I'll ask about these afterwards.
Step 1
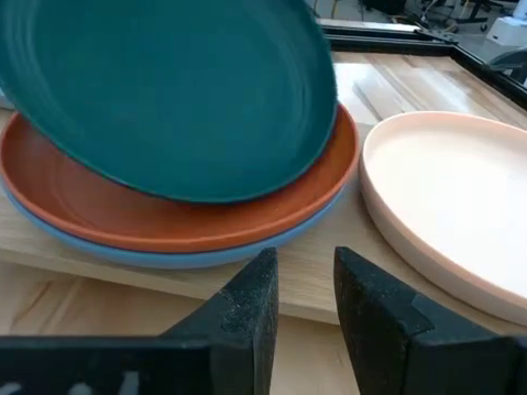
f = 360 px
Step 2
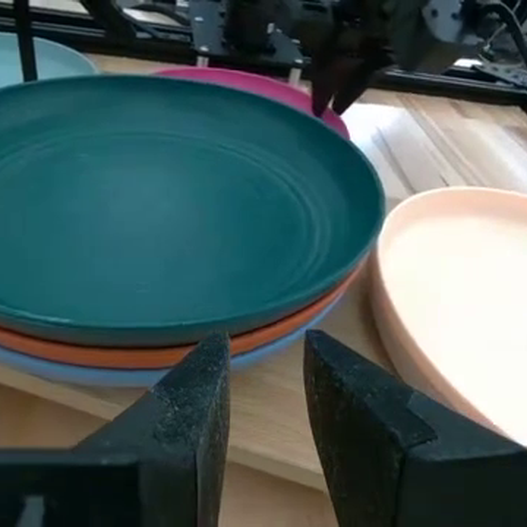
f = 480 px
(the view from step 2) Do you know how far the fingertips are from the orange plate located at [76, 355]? About 5.8cm.
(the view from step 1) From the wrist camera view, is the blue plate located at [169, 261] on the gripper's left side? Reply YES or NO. YES.
